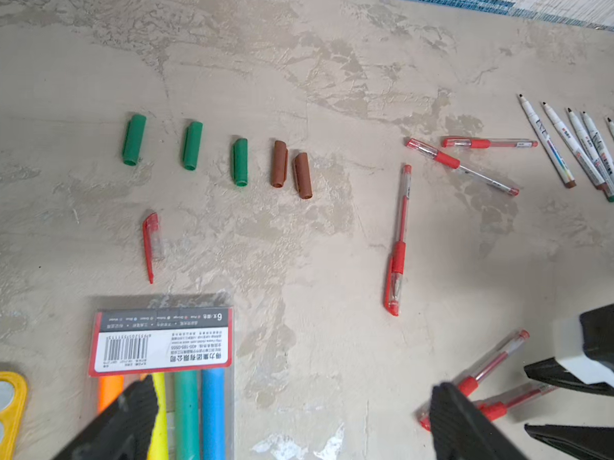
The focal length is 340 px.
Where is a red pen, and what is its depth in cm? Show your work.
Position in the image: (395, 273)
Opposite edges: (391, 313), (406, 164)
Size in the image = sqrt((406 - 391)^2 + (313 - 164)^2) = 150 px
Actual size ≈ 14.8 cm
Distance from the camera = focal length * actual size / size in the image = 340 * 14.8 / 150 = 33.5 cm
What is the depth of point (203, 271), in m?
0.275
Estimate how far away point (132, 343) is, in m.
0.230
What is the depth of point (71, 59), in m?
0.306
